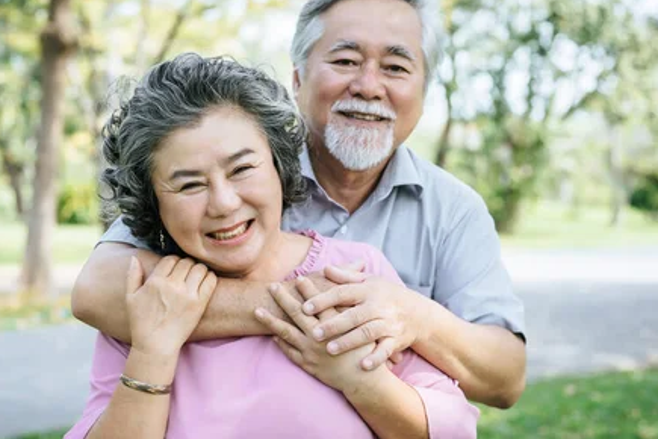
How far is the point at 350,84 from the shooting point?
91.2 inches

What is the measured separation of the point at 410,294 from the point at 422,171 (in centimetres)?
64

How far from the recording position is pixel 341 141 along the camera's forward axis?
233cm

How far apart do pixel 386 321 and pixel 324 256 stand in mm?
275

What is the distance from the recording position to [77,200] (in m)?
27.1

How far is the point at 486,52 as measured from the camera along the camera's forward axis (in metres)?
24.7

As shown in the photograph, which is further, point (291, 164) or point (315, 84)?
point (315, 84)

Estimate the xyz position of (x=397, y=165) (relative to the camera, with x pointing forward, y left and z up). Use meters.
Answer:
(2.41, -0.20, 0.16)

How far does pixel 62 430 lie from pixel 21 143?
30804mm

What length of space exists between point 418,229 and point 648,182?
117ft

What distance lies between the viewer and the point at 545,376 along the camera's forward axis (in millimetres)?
7535

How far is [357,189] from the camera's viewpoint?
2.47 meters

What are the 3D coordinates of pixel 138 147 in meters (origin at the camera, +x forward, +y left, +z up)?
(1.78, 0.43, 0.16)

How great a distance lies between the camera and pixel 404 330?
6.01ft

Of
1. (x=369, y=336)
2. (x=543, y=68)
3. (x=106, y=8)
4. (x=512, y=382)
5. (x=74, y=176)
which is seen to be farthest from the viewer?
(x=74, y=176)

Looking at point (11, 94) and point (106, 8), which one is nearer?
point (106, 8)

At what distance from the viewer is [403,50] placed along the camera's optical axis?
2310 mm

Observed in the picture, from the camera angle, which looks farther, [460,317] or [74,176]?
[74,176]

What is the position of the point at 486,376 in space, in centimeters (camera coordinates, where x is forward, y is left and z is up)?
(207, -41, -40)

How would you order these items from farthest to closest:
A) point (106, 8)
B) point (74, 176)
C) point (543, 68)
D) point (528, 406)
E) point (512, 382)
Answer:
point (74, 176) > point (543, 68) > point (106, 8) > point (528, 406) > point (512, 382)

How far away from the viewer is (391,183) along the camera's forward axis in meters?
2.39

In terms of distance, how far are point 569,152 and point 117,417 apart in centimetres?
3352

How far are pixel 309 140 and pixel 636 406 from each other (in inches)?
196
